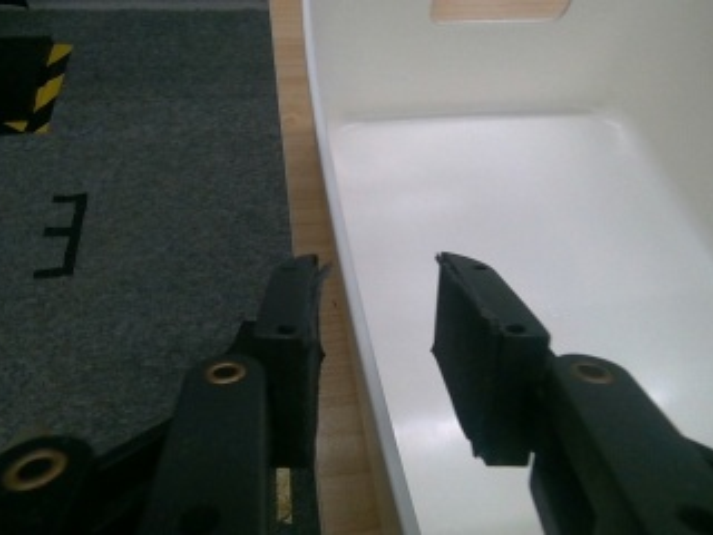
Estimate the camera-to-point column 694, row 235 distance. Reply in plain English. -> The z-distance from the camera to point column 694, row 235 is 9.9 inches.
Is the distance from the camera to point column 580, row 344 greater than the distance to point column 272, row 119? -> No.
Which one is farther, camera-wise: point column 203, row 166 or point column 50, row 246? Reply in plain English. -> From the camera's viewpoint, the farther of point column 203, row 166 and point column 50, row 246 is point column 203, row 166.
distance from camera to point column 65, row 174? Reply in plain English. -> Point column 65, row 174 lies at roughly 38.6 inches from the camera.
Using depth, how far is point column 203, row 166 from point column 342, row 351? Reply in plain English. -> As the crow flies, point column 203, row 166 to point column 342, row 351 is 36.5 inches.
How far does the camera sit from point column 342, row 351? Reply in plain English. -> Measured from the camera, point column 342, row 351 is 7.8 inches away.
